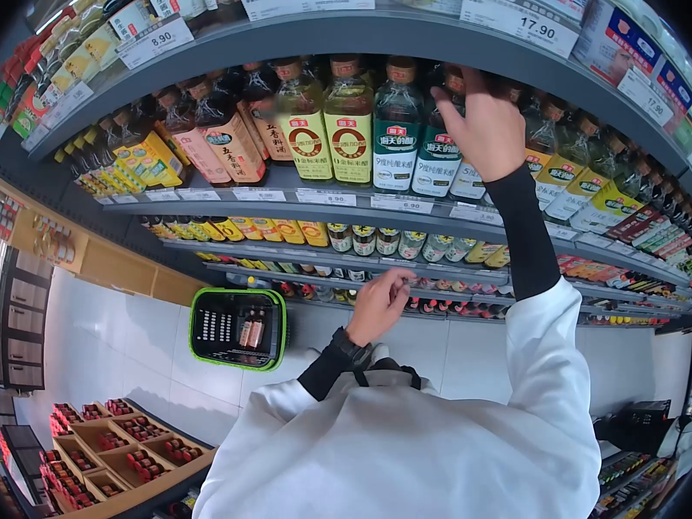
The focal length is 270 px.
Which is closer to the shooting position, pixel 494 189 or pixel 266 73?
pixel 494 189

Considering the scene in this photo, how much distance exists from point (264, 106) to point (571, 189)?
51.2 centimetres

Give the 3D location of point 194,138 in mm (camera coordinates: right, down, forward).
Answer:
(-238, -195, 339)

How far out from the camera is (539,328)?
0.890 ft

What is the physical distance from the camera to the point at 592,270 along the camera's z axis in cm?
57.5

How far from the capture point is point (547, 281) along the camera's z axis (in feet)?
0.849

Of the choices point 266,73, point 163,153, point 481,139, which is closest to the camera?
point 481,139

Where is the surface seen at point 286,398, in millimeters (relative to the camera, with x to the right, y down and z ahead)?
(-97, 229, 386)

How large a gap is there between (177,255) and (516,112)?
1119 mm

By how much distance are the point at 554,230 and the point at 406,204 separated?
0.304 m

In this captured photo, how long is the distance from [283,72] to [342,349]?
1.293ft

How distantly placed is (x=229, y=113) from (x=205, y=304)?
3.848 ft

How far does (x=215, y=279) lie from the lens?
121.3 centimetres

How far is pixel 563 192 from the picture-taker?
1.070 feet

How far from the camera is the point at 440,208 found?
44.7cm

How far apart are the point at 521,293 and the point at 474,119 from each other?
225 millimetres

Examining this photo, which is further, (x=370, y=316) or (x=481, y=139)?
(x=370, y=316)

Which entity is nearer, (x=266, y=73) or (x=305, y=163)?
(x=266, y=73)

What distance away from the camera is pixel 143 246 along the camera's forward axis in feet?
2.492

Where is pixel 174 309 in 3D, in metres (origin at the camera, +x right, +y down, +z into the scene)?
(-1.240, 0.355, 1.610)

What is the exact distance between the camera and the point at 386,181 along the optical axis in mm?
408

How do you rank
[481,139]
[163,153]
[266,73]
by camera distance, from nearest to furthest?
[481,139] → [266,73] → [163,153]

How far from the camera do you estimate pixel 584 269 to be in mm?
579
